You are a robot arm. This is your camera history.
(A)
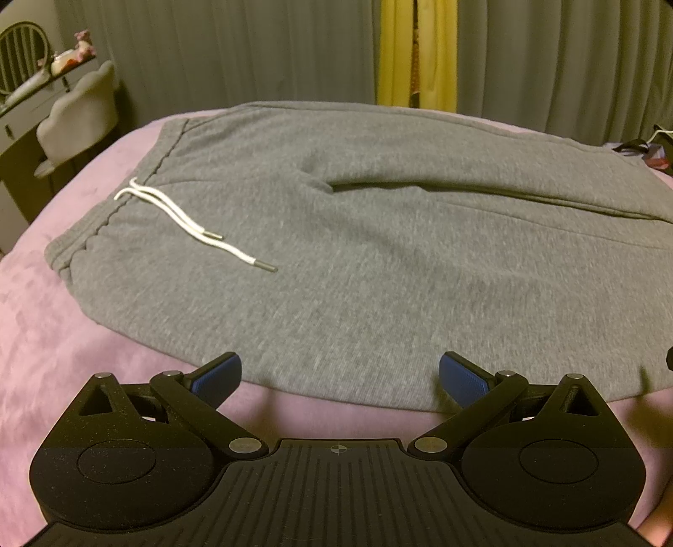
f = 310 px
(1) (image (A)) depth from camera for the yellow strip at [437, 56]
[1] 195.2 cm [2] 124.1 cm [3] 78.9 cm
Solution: [3]
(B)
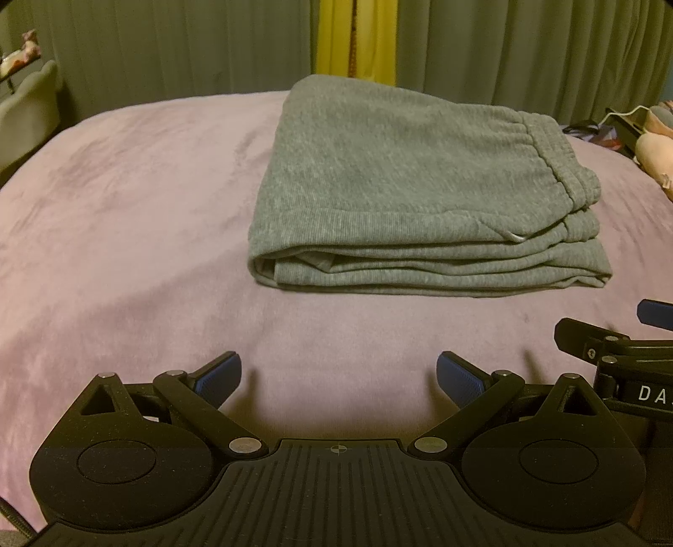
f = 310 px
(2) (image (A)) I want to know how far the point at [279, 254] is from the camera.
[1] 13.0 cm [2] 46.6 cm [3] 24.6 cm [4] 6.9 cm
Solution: [3]
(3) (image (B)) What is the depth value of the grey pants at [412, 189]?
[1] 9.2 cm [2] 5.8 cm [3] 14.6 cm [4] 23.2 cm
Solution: [4]
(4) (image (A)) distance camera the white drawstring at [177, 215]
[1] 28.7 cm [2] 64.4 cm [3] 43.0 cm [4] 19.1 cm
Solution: [1]
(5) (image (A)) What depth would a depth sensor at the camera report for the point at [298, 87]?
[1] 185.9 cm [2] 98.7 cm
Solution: [2]
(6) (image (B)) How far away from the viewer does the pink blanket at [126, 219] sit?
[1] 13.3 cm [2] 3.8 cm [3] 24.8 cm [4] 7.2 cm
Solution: [3]
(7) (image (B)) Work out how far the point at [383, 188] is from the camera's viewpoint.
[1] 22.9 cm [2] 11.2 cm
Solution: [1]
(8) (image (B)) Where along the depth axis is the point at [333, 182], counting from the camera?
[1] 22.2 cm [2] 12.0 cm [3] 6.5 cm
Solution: [1]
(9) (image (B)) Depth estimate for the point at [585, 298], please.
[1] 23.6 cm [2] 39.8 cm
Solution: [1]
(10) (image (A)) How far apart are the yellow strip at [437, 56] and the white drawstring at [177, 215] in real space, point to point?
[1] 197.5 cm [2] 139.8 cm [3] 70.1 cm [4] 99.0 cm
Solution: [4]
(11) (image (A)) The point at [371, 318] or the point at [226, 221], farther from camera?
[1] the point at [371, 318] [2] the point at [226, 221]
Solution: [2]
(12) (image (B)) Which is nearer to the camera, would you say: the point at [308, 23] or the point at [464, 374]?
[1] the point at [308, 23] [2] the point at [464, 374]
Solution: [2]
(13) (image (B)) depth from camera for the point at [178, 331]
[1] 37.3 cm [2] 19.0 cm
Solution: [2]
